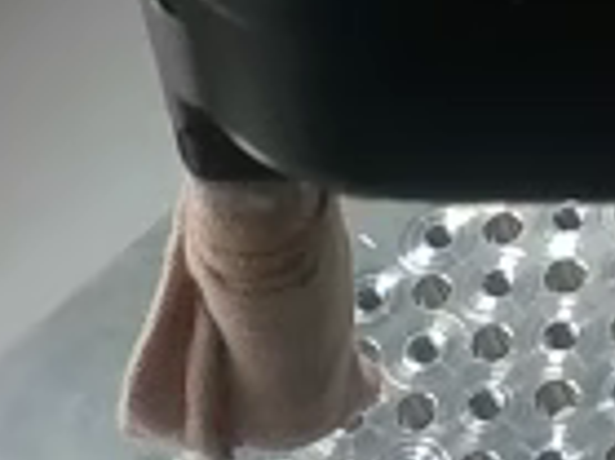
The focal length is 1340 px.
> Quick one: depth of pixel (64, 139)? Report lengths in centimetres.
151.2 cm.
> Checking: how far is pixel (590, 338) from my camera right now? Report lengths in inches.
9.8 in.
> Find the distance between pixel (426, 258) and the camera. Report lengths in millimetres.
279 mm.
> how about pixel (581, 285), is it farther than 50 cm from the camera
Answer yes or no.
No.
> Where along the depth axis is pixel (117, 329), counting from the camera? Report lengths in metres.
0.305 m.
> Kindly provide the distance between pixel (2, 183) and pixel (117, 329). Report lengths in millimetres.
1242 mm.
